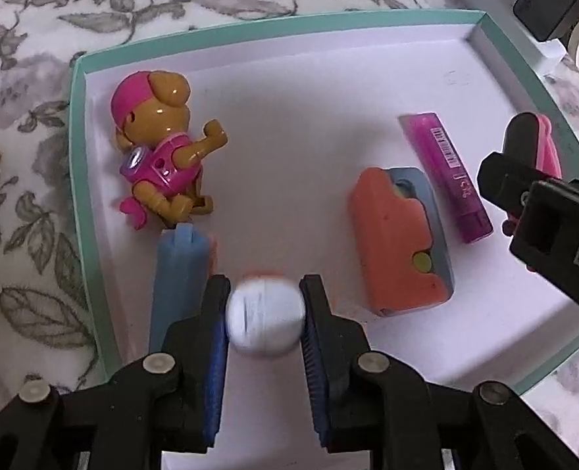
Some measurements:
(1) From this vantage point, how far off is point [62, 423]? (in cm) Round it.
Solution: Approximately 7 cm.
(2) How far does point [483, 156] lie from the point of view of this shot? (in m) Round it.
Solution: 0.23 m.
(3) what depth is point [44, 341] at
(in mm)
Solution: Its depth is about 159 mm.
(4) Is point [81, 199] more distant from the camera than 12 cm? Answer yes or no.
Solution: Yes
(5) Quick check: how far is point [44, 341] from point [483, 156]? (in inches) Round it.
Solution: Straight line: 10 in.
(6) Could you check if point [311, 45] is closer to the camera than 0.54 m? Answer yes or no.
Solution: Yes
